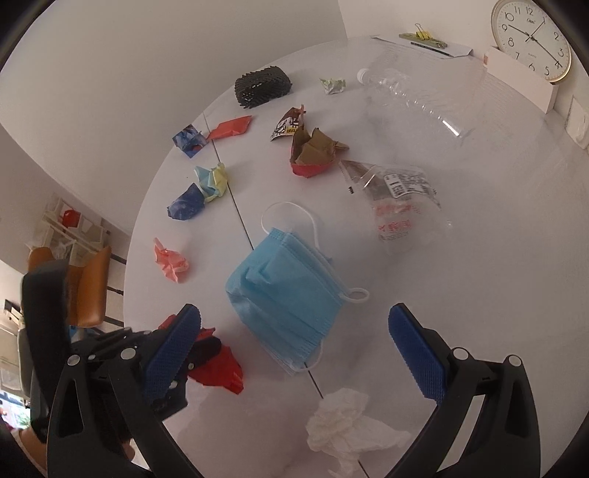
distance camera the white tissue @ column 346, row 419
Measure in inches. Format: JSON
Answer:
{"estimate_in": 4.9}
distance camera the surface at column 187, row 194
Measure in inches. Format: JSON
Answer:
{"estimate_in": 11.0}
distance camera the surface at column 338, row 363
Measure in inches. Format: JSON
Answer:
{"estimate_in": 6.6}
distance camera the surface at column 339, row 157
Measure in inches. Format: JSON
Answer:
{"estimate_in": 10.5}
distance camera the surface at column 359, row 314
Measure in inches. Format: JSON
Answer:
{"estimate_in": 7.1}
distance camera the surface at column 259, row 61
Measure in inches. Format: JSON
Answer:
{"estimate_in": 30.9}
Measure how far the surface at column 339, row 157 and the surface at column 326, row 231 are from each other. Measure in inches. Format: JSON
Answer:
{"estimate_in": 4.2}
